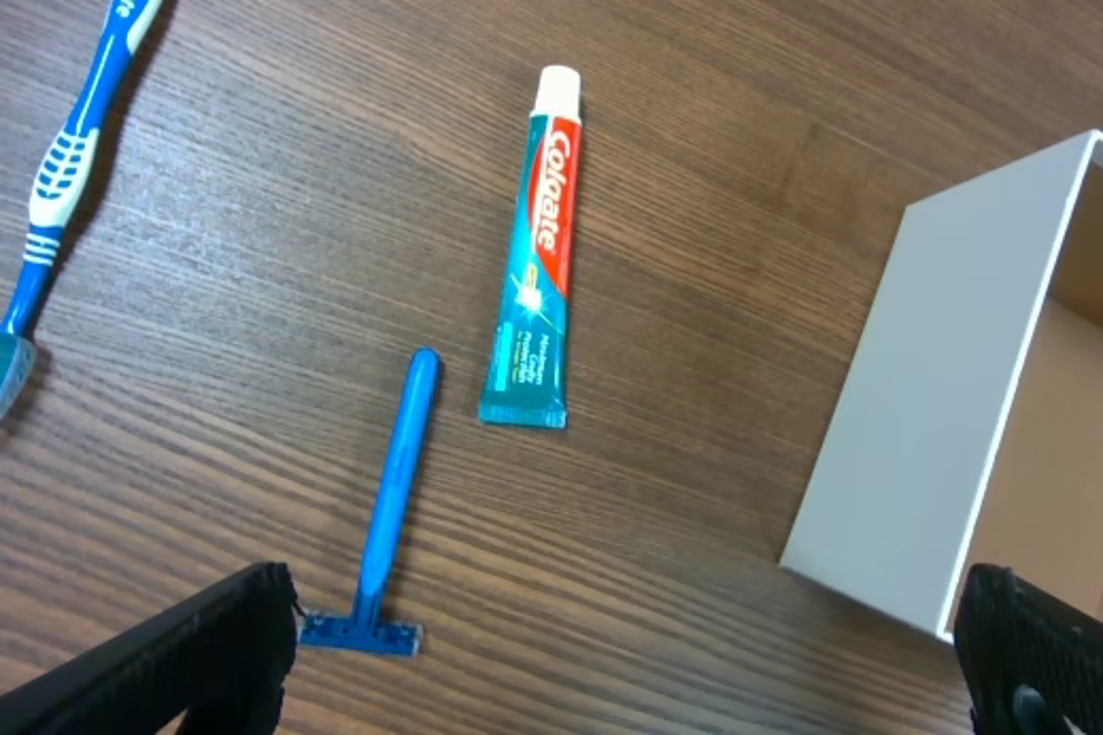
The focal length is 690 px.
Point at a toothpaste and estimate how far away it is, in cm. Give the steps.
Location: (523, 402)
Opposite edges: (522, 424), (540, 76)
Apparent size = sqrt((540 - 522)^2 + (424 - 76)^2) = 348 px
Real size ≈ 14.0 cm
Depth = focal length * real size / apparent size = 690 * 14.0 / 348 = 27.8 cm
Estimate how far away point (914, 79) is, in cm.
34.7
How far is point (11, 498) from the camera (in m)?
0.230
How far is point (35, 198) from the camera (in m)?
0.229
